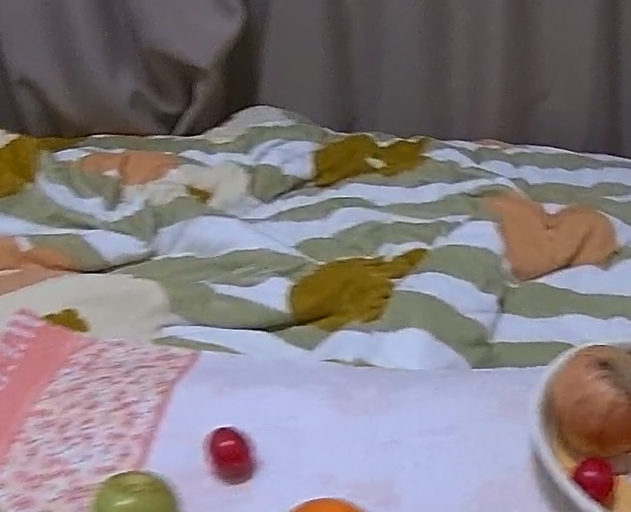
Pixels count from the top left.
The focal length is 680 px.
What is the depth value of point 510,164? Somewhere near 130.3 cm.
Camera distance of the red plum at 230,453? Approximately 40.7 cm.
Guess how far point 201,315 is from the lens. Point 201,315 sits about 88.1 cm away.
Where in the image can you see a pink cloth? 417,456
